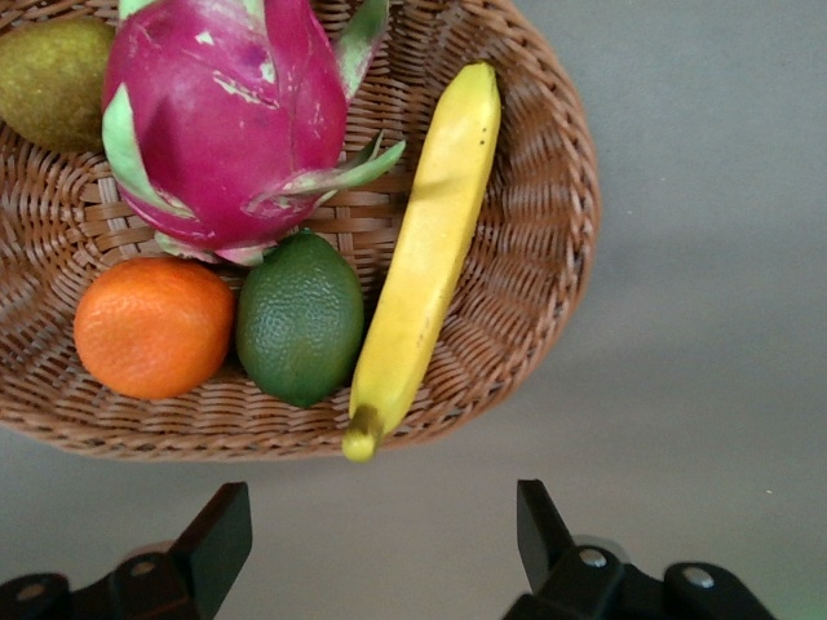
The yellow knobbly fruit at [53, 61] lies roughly 22.0 cm from the fingertips.
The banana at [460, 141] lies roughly 16.1 cm from the fingertips.
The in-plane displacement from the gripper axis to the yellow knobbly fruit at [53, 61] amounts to 13.9 cm left and 15.8 cm up.
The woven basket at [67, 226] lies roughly 23.3 cm from the fingertips.
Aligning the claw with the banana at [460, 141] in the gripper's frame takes 3.2 cm right and 13.1 cm up.
